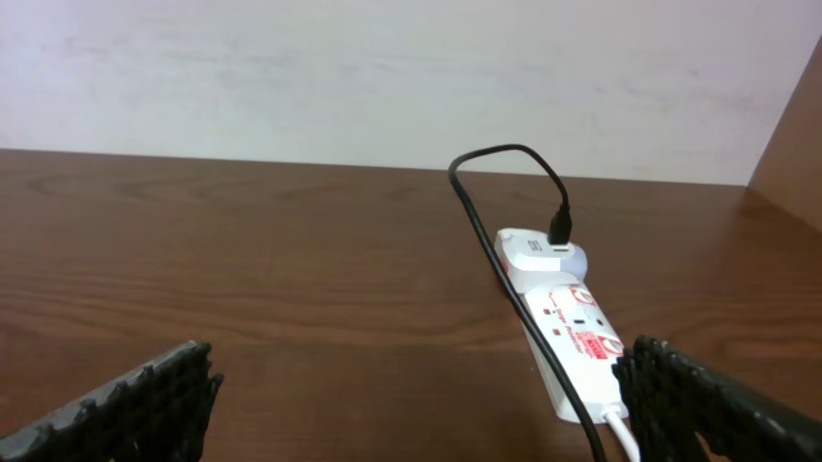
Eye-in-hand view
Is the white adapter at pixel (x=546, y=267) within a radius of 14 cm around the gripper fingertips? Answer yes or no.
no
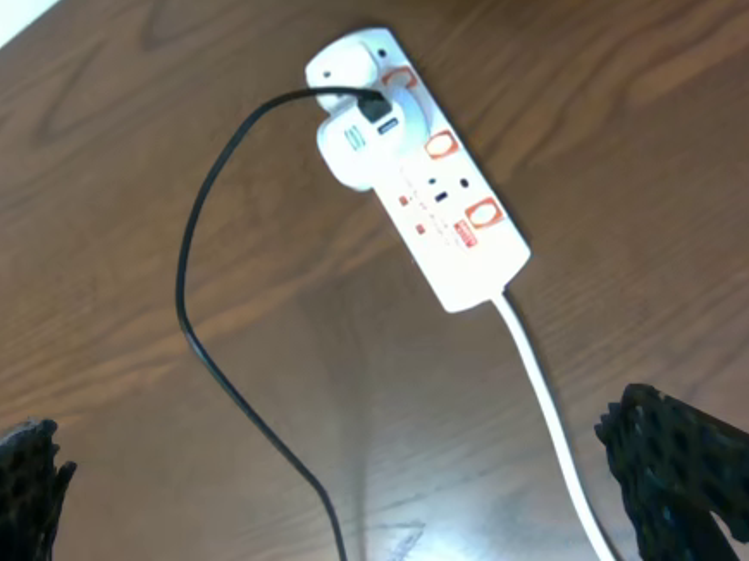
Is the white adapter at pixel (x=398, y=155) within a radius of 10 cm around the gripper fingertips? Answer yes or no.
no
